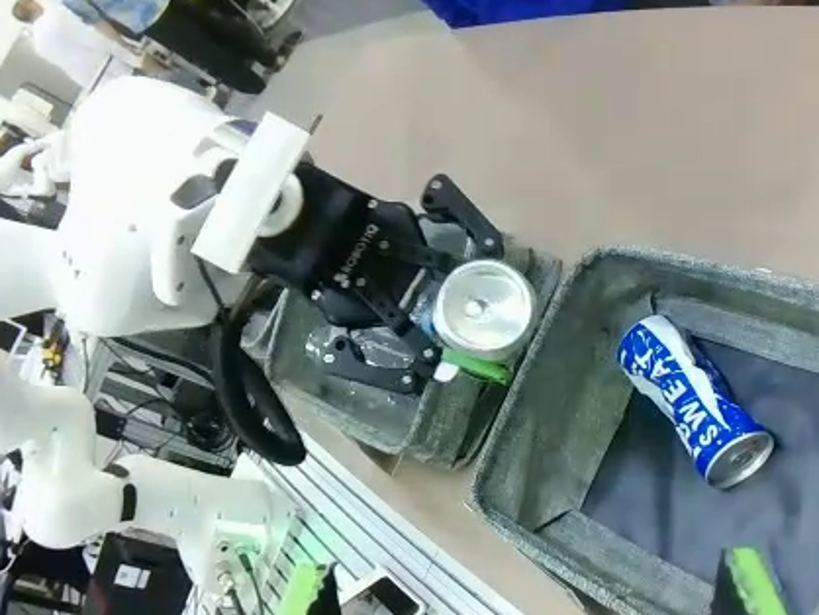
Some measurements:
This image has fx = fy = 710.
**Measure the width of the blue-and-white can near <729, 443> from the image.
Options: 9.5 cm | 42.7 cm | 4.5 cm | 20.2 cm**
4.5 cm

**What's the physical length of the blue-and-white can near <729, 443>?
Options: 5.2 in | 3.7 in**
5.2 in

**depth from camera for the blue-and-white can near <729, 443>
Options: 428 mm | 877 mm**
428 mm

